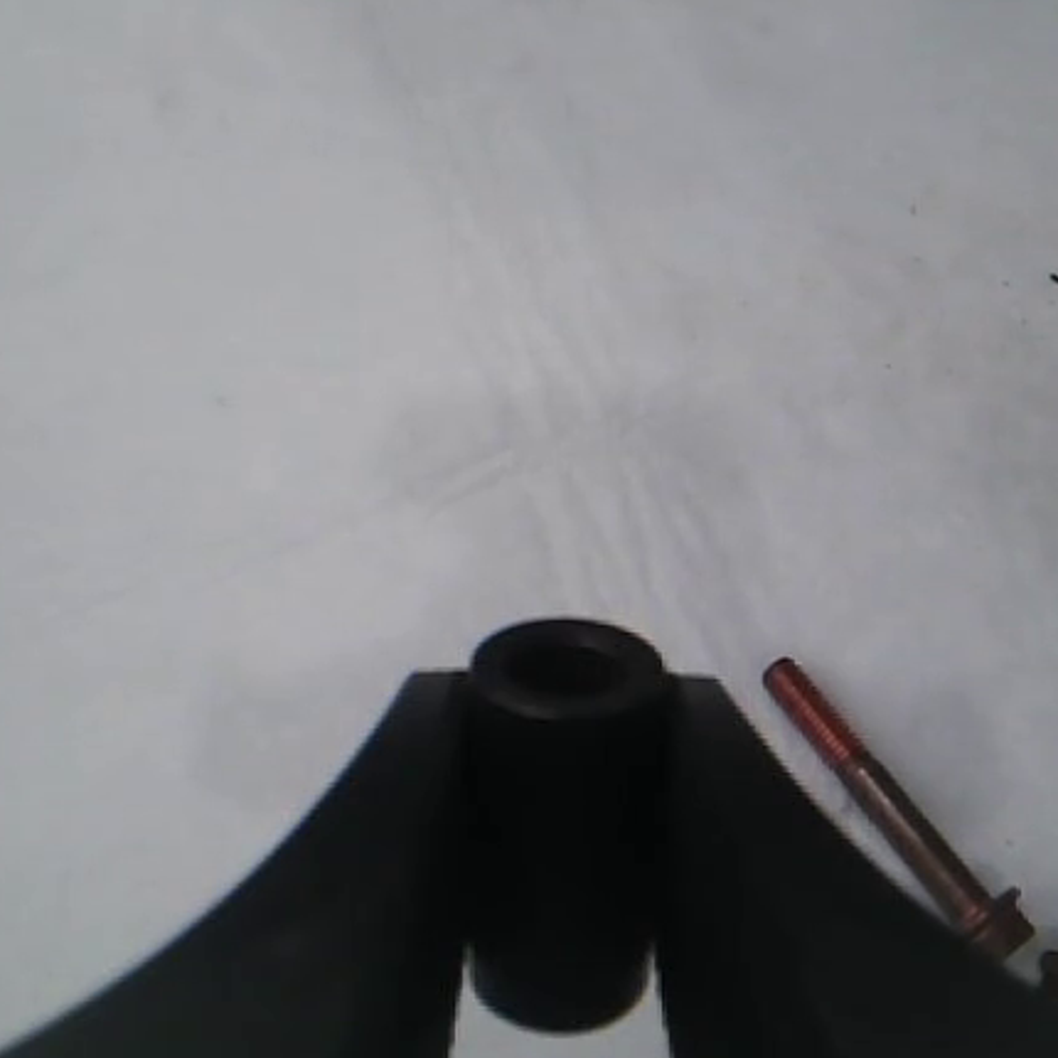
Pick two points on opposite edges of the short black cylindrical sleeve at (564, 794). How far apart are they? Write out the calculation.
Actual size ≈ 3.8 cm
Edge pixels: (546, 1032), (578, 620)
Size in the image = √((578 - 546)² + (1032 - 620)²) = 413 px
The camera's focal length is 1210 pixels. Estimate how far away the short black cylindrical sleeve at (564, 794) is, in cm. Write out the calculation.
Distance = focal length × actual size / size in the image = 1210 × 3.8 / 413 = 11.1 cm
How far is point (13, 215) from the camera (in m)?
0.35
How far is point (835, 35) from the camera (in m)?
0.38
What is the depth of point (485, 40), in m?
0.38
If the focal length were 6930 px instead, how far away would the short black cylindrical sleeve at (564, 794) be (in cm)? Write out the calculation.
Distance = focal length × actual size / size in the image = 6930 × 3.8 / 413 = 63.8 cm
